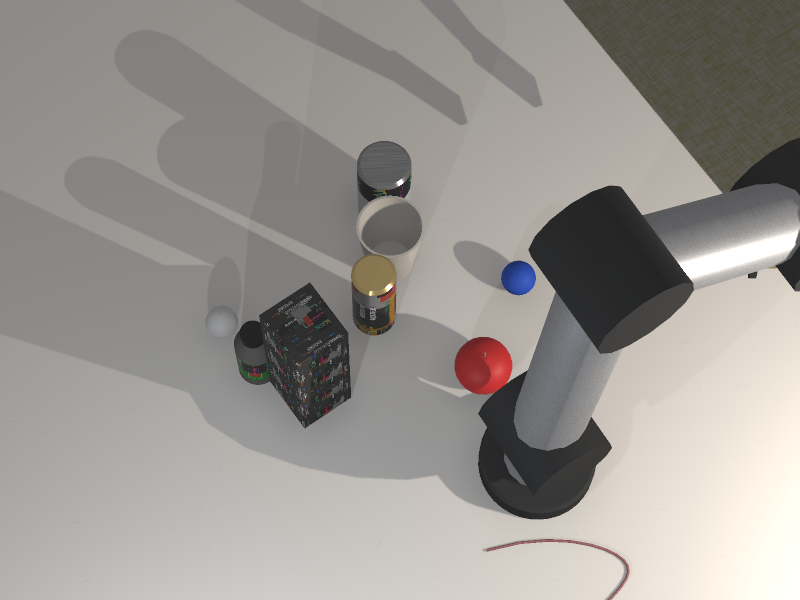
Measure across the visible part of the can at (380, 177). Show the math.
Physical size ≈ 6.4 cm
Edge pixels: (357, 177), (410, 177)
Apparent size = 410 - 357 = 53 px
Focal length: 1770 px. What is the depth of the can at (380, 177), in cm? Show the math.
Distance = focal length × physical size / apparent size = 1770 × 6.4 / 53 = 213.7 cm
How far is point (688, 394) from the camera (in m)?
2.154
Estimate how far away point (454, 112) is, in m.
2.300
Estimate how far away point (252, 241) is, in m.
2.227
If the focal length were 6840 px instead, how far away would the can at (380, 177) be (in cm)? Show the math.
Distance = focal length × physical size / apparent size = 6840 × 6.4 / 53 = 826.0 cm
